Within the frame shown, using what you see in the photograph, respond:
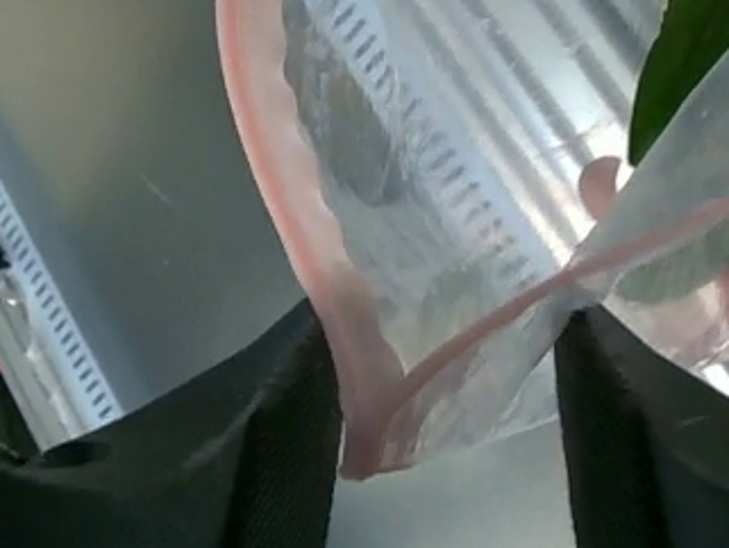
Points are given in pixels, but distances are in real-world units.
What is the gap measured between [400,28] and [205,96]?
165 millimetres

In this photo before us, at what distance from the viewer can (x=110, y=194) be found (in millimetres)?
663

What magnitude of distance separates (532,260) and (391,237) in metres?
0.092

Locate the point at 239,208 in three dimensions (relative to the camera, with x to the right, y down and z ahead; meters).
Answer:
(-0.081, -0.044, 0.583)

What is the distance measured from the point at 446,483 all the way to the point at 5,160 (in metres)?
0.458

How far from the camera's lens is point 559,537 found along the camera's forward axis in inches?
18.95

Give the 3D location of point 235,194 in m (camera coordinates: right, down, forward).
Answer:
(-0.084, -0.053, 0.582)

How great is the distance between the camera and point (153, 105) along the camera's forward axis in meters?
0.614

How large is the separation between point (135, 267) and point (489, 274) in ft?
0.992

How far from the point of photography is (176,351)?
0.654 meters

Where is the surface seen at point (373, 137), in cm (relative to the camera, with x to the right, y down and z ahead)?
(0.5, -7.9, 50.1)

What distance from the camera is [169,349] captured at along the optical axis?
0.658m

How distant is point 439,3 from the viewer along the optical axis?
455 mm

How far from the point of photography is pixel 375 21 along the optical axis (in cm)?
48.2

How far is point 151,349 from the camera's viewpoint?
67.2cm

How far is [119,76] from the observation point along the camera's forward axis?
63.0 centimetres
